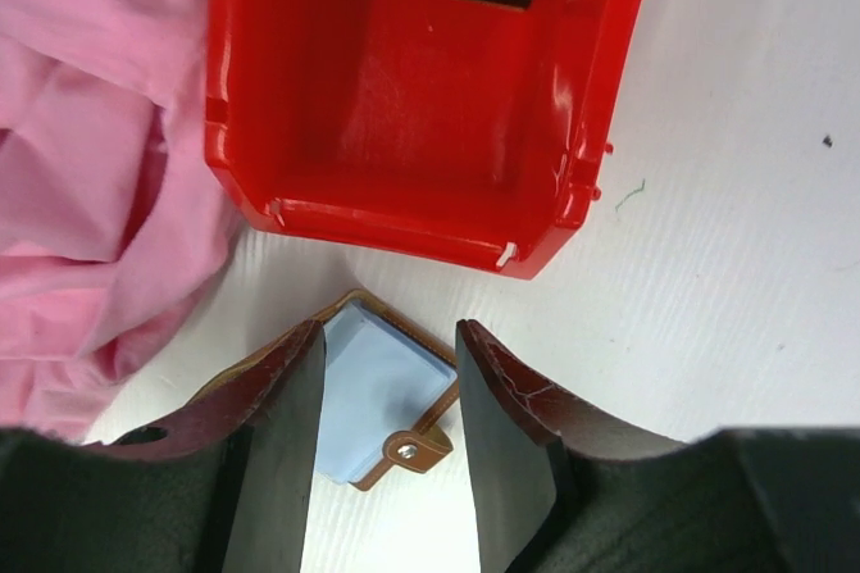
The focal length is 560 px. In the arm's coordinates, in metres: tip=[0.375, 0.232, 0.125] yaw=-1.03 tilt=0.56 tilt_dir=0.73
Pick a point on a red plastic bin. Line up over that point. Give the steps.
Red plastic bin: at (410, 104)
Where the gripper would land: (412, 244)
Gap right in the image ≈ -0.004 m
Gap up in the image ≈ 0.053 m
Image right, in the arm's axes = (cos(yaw), sin(yaw)) = (cos(-1.03), sin(-1.03)) = (0.515, -0.857)
Image up, in the arm's axes = (-sin(yaw), cos(yaw)) = (0.857, 0.515)
Move = gap right * image right + gap up * image up = -0.004 * (0.515, -0.857) + 0.053 * (0.857, 0.515) = (0.043, 0.031) m
Target = tip + move = (0.375, 0.232) + (0.043, 0.031) = (0.418, 0.263) m
Distance to move = sqrt(0.043^2 + 0.031^2) = 0.053 m
Lined up before moving (within 0.02 m)? 0.053 >= 0.02, so no
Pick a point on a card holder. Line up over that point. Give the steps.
Card holder: at (391, 377)
Where the gripper would land: (412, 244)
Gap right in the image ≈ -0.013 m
Gap up in the image ≈ -0.084 m
Image right, in the arm's axes = (cos(yaw), sin(yaw)) = (cos(-1.03), sin(-1.03)) = (0.515, -0.857)
Image up, in the arm's axes = (-sin(yaw), cos(yaw)) = (0.857, 0.515)
Move = gap right * image right + gap up * image up = -0.013 * (0.515, -0.857) + (-0.084) * (0.857, 0.515) = (-0.079, -0.032) m
Target = tip + move = (0.375, 0.232) + (-0.079, -0.032) = (0.296, 0.200) m
Distance to move = sqrt((-0.079)^2 + (-0.032)^2) = 0.085 m
Lined up before moving (within 0.02 m)? 0.085 >= 0.02, so no
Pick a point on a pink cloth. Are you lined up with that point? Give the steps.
Pink cloth: at (44, 214)
Where the gripper would land: (412, 244)
Gap right in the image ≈ -0.141 m
Gap up in the image ≈ 0.014 m
Image right, in the arm's axes = (cos(yaw), sin(yaw)) = (cos(-1.03), sin(-1.03)) = (0.515, -0.857)
Image up, in the arm's axes = (-sin(yaw), cos(yaw)) = (0.857, 0.515)
Move = gap right * image right + gap up * image up = -0.141 * (0.515, -0.857) + 0.014 * (0.857, 0.515) = (-0.061, 0.128) m
Target = tip + move = (0.375, 0.232) + (-0.061, 0.128) = (0.314, 0.360) m
Distance to move = sqrt((-0.061)^2 + 0.128^2) = 0.142 m
Lined up (within 0.02 m)? 0.142 >= 0.02, so no
